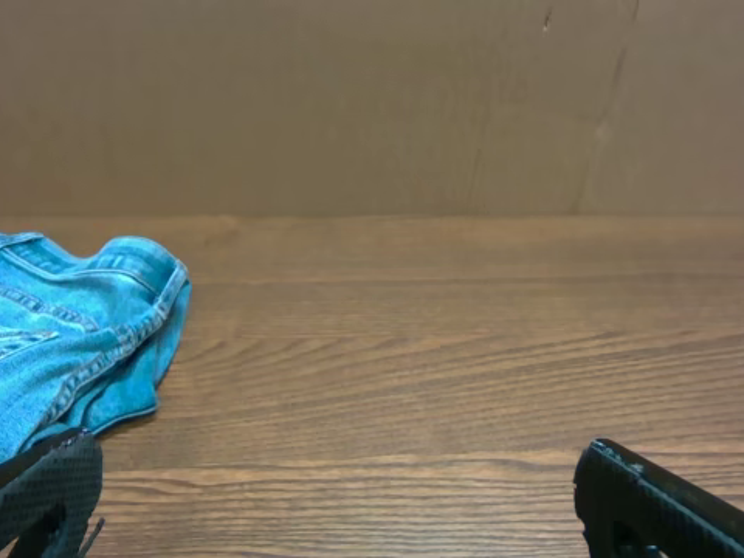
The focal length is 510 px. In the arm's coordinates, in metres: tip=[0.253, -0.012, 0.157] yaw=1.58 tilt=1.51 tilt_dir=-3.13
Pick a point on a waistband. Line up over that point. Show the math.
Waistband: pixel (132, 256)
Going straight down, the gripper lands: below the image
Offset right in the image ≈ -0.149 m
Offset up in the image ≈ 0.258 m
Image right, in the arm's axes = (cos(yaw), sin(yaw)) = (cos(1.58), sin(1.58)) = (-0.009, 1.000)
Image up, in the arm's axes = (-sin(yaw), cos(yaw)) = (-1.000, -0.009)
Move = offset right × image right + offset up × image up = -0.149 × (-0.009, 1.000) + 0.258 × (-1.000, -0.009) = (-0.257, -0.151) m
Goal = tip + move = (0.253, -0.012) + (-0.257, -0.151) = (-0.004, -0.163) m
Distance to move = √((-0.257)² + (-0.151)²) = 0.298 m
Lined up before moving (within 0.02 m)? 0.298 ≥ 0.02, so no
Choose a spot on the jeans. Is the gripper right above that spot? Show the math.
Jeans: pixel (11, 335)
Going straight down, the gripper lands: below the image
Offset right in the image ≈ -0.197 m
Offset up in the image ≈ 0.181 m
Image right, in the arm's axes = (cos(yaw), sin(yaw)) = (cos(1.58), sin(1.58)) = (-0.009, 1.000)
Image up, in the arm's axes = (-sin(yaw), cos(yaw)) = (-1.000, -0.009)
Move = offset right × image right + offset up × image up = -0.197 × (-0.009, 1.000) + 0.181 × (-1.000, -0.009) = (-0.179, -0.199) m
Goal = tip + move = (0.253, -0.012) + (-0.179, -0.199) = (0.074, -0.211) m
Distance to move = √((-0.179)² + (-0.199)²) = 0.268 m
Lined up (within 0.02 m)? 0.268 ≥ 0.02, so no
